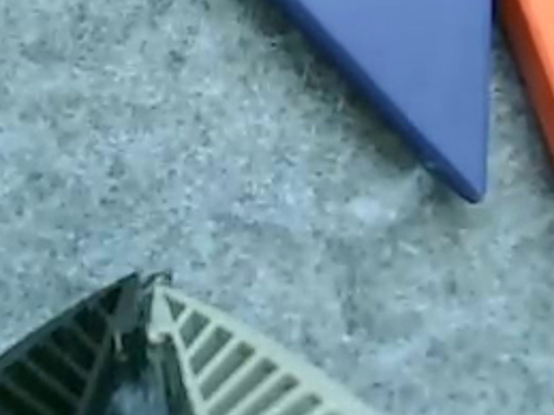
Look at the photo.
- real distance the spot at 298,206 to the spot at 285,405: 4 cm
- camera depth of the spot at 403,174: 13 cm
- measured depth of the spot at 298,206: 13 cm
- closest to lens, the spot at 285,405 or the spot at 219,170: the spot at 285,405
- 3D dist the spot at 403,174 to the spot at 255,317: 3 cm
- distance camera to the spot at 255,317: 13 cm
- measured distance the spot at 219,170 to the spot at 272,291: 2 cm
